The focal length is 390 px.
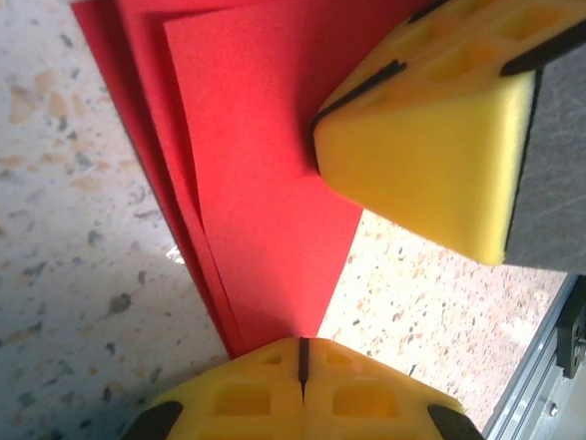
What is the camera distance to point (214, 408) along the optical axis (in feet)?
0.218

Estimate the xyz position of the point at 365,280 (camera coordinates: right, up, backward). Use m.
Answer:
(0.021, -0.017, -0.110)

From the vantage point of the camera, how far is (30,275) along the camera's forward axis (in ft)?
0.183

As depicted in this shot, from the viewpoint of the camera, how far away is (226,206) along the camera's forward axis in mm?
73

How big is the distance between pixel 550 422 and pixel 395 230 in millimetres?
312

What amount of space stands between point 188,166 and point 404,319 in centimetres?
9.3

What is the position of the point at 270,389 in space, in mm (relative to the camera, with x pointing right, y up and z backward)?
(-4, -30, -68)

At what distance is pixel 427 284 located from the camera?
0.444 feet

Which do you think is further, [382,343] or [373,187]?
[382,343]

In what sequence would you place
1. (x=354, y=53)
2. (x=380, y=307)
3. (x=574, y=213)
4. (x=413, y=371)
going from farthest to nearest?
1. (x=413, y=371)
2. (x=380, y=307)
3. (x=354, y=53)
4. (x=574, y=213)

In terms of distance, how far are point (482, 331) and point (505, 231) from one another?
5.32 inches

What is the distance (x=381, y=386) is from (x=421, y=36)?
0.072 metres

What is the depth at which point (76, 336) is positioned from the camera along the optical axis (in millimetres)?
62

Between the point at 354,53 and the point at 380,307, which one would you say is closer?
the point at 354,53

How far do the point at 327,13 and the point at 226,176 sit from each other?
40 mm

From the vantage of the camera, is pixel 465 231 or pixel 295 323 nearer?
pixel 465 231

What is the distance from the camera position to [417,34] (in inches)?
3.28

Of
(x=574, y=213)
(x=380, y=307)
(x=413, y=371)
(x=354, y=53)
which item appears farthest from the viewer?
(x=413, y=371)

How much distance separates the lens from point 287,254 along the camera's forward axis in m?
0.086

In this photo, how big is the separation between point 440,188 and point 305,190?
0.030 meters

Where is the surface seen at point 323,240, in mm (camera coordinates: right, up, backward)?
(7, -5, -93)

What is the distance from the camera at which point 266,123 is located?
0.075 meters

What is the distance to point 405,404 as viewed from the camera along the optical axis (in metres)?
0.062
